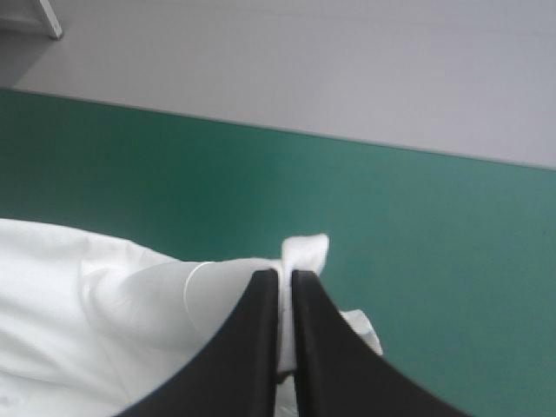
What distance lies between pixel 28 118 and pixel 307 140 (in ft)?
1.447

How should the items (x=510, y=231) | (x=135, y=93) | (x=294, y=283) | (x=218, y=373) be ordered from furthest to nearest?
(x=135, y=93)
(x=510, y=231)
(x=294, y=283)
(x=218, y=373)

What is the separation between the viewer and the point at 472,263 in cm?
49.7

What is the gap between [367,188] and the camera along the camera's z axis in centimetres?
56.9

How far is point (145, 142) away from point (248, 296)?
1.899 ft

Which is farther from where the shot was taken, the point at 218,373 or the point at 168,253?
the point at 168,253

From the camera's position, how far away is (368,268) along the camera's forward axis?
0.498 m

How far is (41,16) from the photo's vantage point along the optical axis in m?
2.281

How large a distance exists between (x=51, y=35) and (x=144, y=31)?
20.37 inches

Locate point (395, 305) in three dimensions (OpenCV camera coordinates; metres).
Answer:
(0.130, 0.128, 0.471)

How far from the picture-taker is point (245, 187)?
1.902 feet

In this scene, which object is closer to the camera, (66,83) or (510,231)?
(510,231)

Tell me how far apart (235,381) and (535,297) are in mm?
501

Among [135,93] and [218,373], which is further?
[135,93]

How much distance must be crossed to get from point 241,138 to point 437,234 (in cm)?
30.1

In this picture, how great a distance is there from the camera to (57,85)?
2031 mm

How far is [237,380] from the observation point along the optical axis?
0.069 metres

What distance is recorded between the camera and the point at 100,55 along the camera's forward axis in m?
2.154

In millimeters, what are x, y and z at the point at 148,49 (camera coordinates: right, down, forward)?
(-643, -691, 2154)

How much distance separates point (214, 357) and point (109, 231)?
0.511 meters

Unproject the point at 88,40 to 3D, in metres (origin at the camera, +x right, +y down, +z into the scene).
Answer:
(-0.977, -0.767, 2.242)

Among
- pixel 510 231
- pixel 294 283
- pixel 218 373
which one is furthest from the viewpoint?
pixel 510 231

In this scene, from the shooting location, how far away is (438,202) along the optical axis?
0.549 metres
